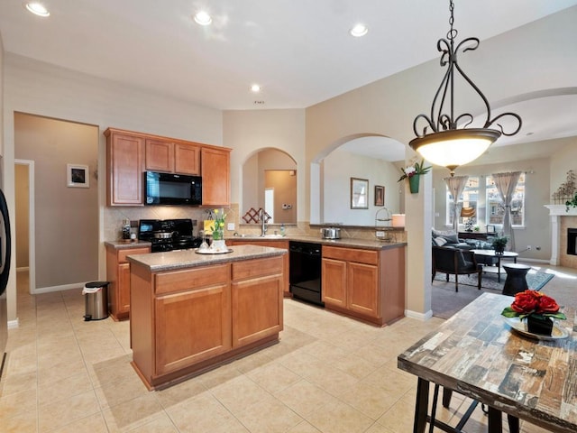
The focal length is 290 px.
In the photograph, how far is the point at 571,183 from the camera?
7.08m

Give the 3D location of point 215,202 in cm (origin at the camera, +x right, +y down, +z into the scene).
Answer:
(-119, -23, 476)

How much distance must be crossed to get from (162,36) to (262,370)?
11.0 feet

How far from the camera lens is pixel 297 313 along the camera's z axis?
12.7 feet

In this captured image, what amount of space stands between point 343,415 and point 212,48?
362 centimetres

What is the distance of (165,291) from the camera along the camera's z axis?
2152mm

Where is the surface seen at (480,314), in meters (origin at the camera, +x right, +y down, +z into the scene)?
(1.13, 0.58, 1.71)

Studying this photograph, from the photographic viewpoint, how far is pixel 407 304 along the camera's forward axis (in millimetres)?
3688

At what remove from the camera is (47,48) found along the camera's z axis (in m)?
3.19

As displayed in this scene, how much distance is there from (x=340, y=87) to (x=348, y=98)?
25 centimetres

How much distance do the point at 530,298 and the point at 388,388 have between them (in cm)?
127

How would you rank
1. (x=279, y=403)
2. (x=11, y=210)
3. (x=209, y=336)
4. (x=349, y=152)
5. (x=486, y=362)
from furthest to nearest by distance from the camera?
(x=349, y=152) → (x=11, y=210) → (x=209, y=336) → (x=279, y=403) → (x=486, y=362)

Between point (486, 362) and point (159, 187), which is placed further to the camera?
point (159, 187)

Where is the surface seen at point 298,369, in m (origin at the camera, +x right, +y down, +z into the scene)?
(0.09, 1.31, 2.47)

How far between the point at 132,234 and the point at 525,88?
4834 mm

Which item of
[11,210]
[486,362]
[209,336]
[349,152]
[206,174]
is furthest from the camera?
[349,152]

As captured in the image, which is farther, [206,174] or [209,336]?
[206,174]

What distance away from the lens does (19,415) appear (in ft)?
6.22

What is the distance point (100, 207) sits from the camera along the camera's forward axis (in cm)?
394

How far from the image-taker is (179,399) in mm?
2076

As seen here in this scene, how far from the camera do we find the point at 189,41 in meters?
3.05

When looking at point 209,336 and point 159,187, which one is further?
point 159,187

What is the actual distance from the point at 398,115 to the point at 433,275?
2875 mm
